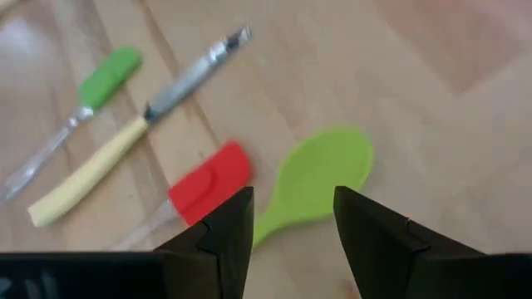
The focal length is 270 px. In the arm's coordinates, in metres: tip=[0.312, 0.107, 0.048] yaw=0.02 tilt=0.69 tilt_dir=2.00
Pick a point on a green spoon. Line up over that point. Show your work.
Green spoon: at (320, 174)
Where the gripper would land: (309, 201)
Offset right in the picture ≈ 0.006 m
Offset up in the picture ≈ 0.015 m
Picture right, in the arm's axes = (cos(yaw), sin(yaw)) = (cos(0.02), sin(0.02)) = (1.000, 0.020)
Picture up, in the arm's axes = (-sin(yaw), cos(yaw)) = (-0.020, 1.000)
Move = offset right × picture right + offset up × picture up = 0.006 × (1.000, 0.020) + 0.015 × (-0.020, 1.000) = (0.006, 0.015) m
New position = tip + move = (0.312, 0.107) + (0.006, 0.015) = (0.318, 0.122) m
Length of the move = √(0.006² + 0.015²) = 0.016 m
Lined up already (within 0.02 m)? 0.016 < 0.02, so yes
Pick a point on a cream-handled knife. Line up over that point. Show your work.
Cream-handled knife: at (91, 169)
Where the gripper would land: (309, 201)
Offset right in the picture ≈ -0.165 m
Offset up in the picture ≈ 0.025 m
Picture right, in the arm's axes = (cos(yaw), sin(yaw)) = (cos(0.02), sin(0.02)) = (1.000, 0.020)
Picture up, in the arm's axes = (-sin(yaw), cos(yaw)) = (-0.020, 1.000)
Move = offset right × picture right + offset up × picture up = -0.165 × (1.000, 0.020) + 0.025 × (-0.020, 1.000) = (-0.166, 0.022) m
New position = tip + move = (0.312, 0.107) + (-0.166, 0.022) = (0.146, 0.129) m
Length of the move = √((-0.166)² + 0.022²) = 0.167 m
Lined up already (within 0.02 m)? 0.167 ≥ 0.02, so no
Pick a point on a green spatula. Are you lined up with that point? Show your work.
Green spatula: at (105, 76)
Where the gripper would land: (309, 201)
Offset right in the picture ≈ -0.177 m
Offset up in the picture ≈ 0.111 m
Picture right, in the arm's axes = (cos(yaw), sin(yaw)) = (cos(0.02), sin(0.02)) = (1.000, 0.020)
Picture up, in the arm's axes = (-sin(yaw), cos(yaw)) = (-0.020, 1.000)
Move = offset right × picture right + offset up × picture up = -0.177 × (1.000, 0.020) + 0.111 × (-0.020, 1.000) = (-0.179, 0.107) m
New position = tip + move = (0.312, 0.107) + (-0.179, 0.107) = (0.133, 0.214) m
Length of the move = √((-0.179)² + 0.107²) = 0.209 m
Lined up (within 0.02 m)? 0.209 ≥ 0.02, so no
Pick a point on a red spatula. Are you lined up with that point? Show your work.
Red spatula: at (211, 183)
Where the gripper would land: (309, 201)
Offset right in the picture ≈ -0.063 m
Offset up in the picture ≈ 0.012 m
Picture right, in the arm's axes = (cos(yaw), sin(yaw)) = (cos(0.02), sin(0.02)) = (1.000, 0.020)
Picture up, in the arm's axes = (-sin(yaw), cos(yaw)) = (-0.020, 1.000)
Move = offset right × picture right + offset up × picture up = -0.063 × (1.000, 0.020) + 0.012 × (-0.020, 1.000) = (-0.063, 0.011) m
New position = tip + move = (0.312, 0.107) + (-0.063, 0.011) = (0.249, 0.118) m
Length of the move = √((-0.063)² + 0.011²) = 0.064 m
Lined up (within 0.02 m)? 0.064 ≥ 0.02, so no
